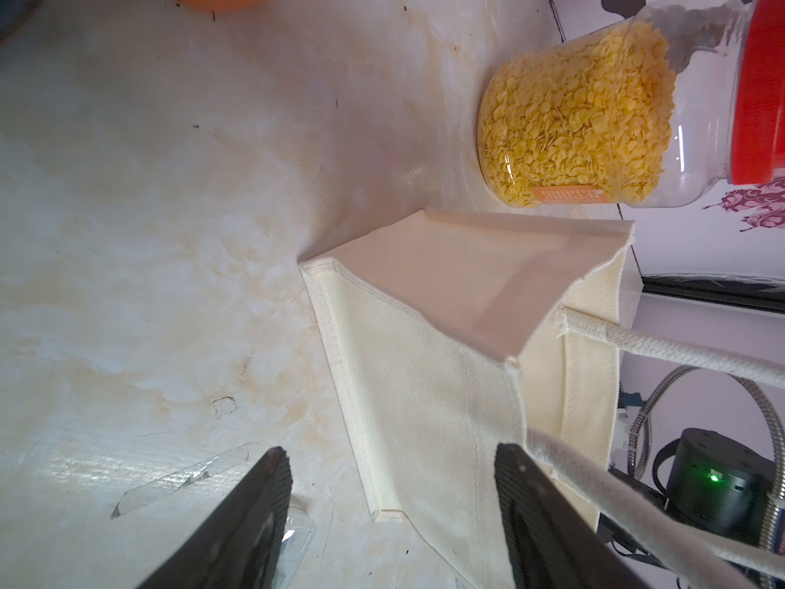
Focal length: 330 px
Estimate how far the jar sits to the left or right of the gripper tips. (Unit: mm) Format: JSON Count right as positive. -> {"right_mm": 184}
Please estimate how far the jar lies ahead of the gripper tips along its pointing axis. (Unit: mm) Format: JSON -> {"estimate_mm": 187}
